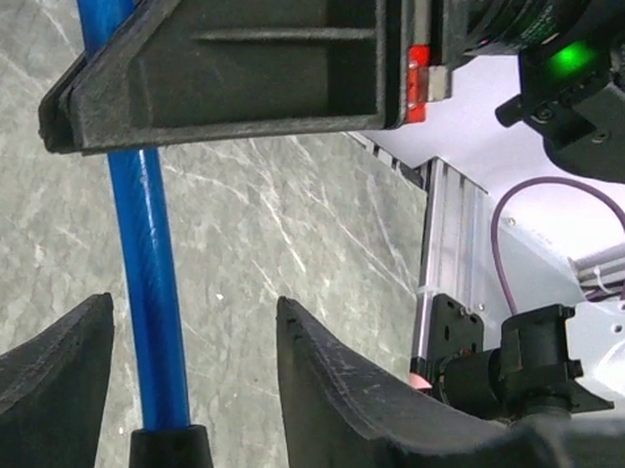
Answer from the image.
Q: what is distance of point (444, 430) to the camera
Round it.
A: 7 centimetres
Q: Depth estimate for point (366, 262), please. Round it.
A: 59 centimetres
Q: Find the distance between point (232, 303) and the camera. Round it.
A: 47 centimetres
